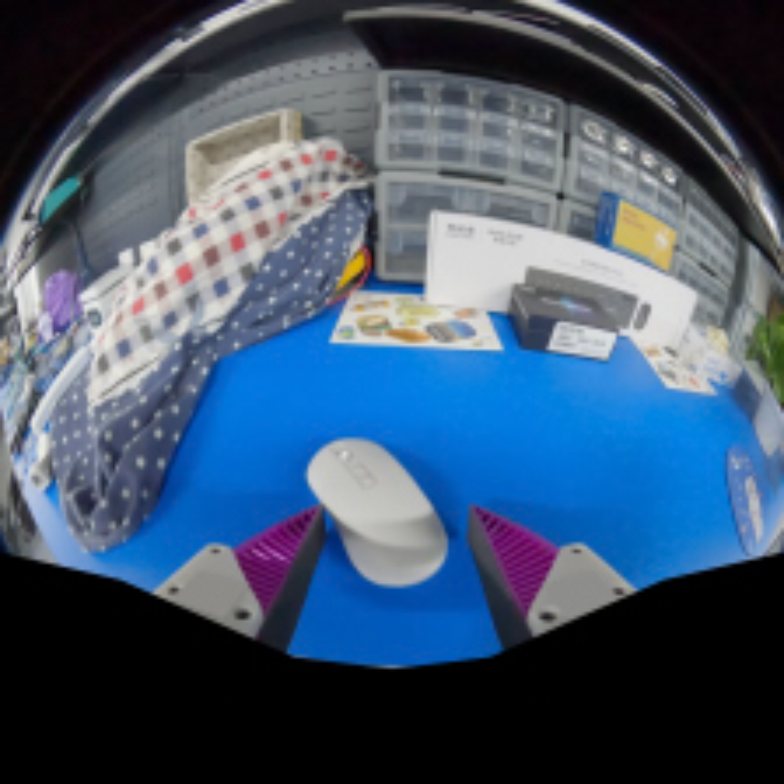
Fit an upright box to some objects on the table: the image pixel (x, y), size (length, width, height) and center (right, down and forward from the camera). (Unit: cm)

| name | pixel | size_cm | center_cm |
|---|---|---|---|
| white computer mouse | [390, 530] | [11.3, 5.7, 3.3] | [-1.4, 7.6, 18.9] |

